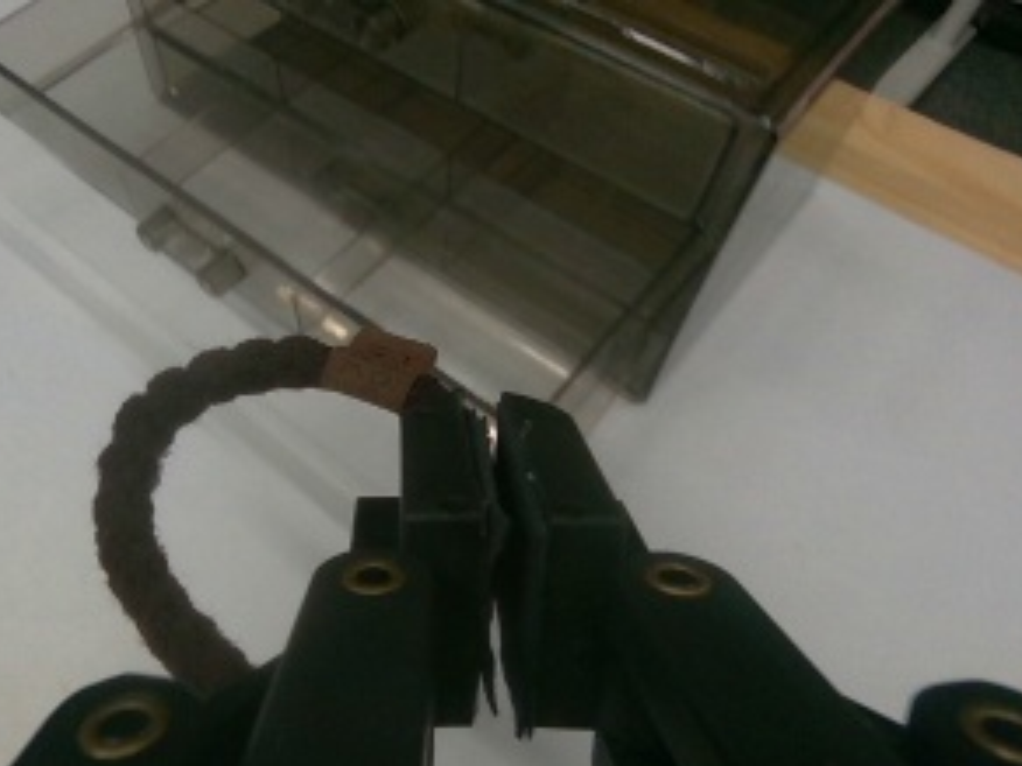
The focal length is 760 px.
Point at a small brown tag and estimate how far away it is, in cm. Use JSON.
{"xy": [372, 372], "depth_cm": 9.9}
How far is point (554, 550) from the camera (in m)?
0.076
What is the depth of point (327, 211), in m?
0.284
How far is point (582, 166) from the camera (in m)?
0.194
